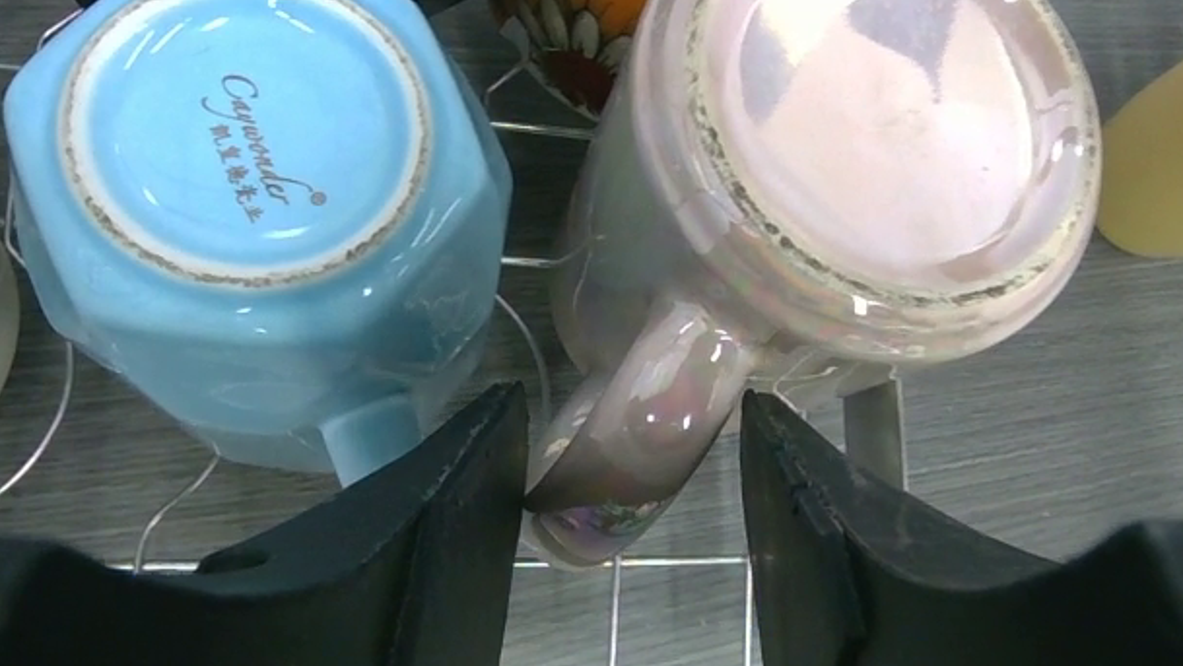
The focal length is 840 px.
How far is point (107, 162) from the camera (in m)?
0.108
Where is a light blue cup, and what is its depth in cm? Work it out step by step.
Position in the image: (263, 173)
Endpoints: (126, 380), (411, 2)
Apparent size = sqrt((411 - 126)^2 + (380 - 2)^2) = 473 px
Real size ≈ 6.9 cm
Depth = focal length * real size / apparent size = 840 * 6.9 / 473 = 12.3 cm
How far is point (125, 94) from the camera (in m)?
0.111
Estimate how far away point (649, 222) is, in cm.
13.1
